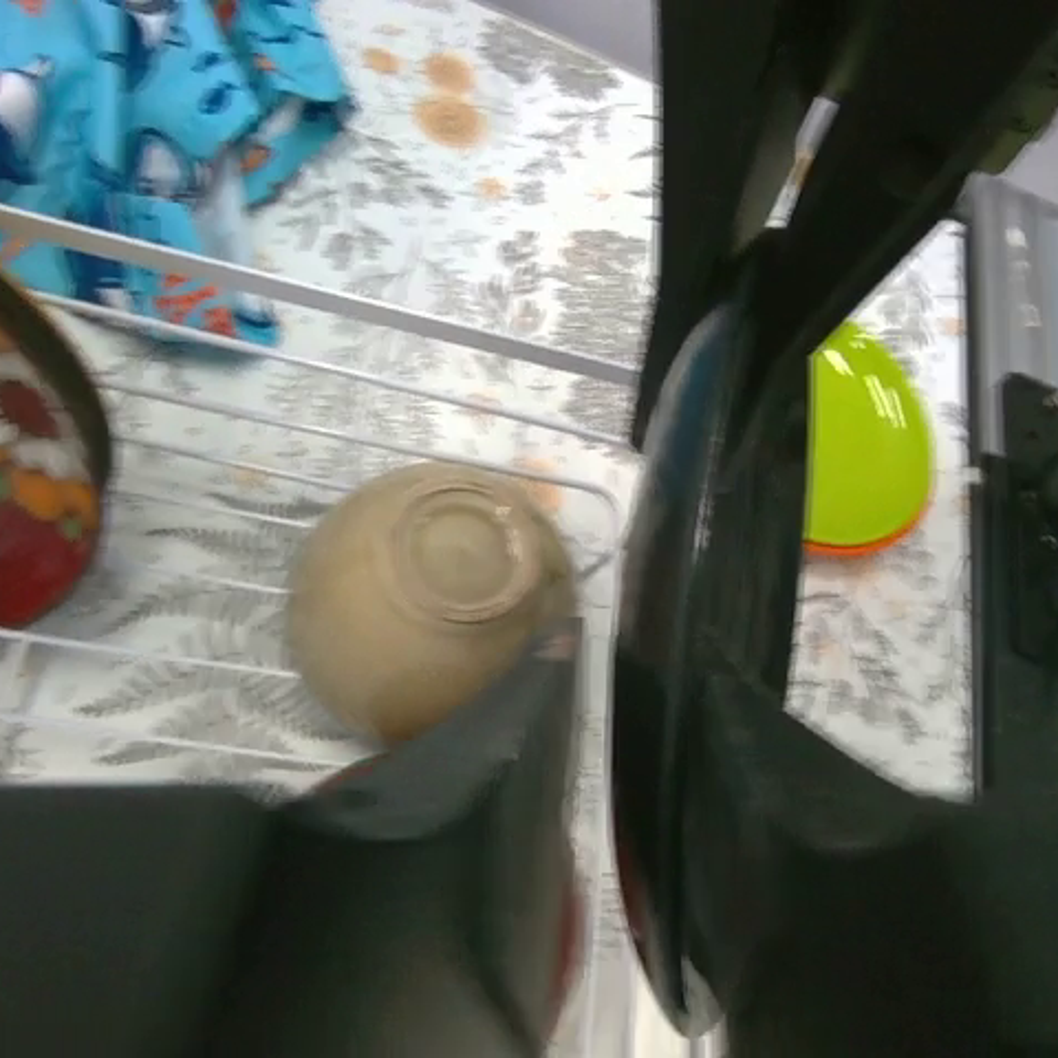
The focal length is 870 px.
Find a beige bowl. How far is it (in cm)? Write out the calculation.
Position in the image: (426, 578)
Edge pixels: (305, 680), (529, 501)
Apparent span = sqrt((529 - 305)^2 + (680 - 501)^2) = 287 px
Actual span: about 10.0 cm
Depth = focal length * actual span / apparent span = 870 * 10.0 / 287 = 30.3 cm
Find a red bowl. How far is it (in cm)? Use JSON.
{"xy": [29, 435], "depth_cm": 25.6}
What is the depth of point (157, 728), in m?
0.31
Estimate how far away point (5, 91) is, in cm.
33.9
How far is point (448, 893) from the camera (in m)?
0.07
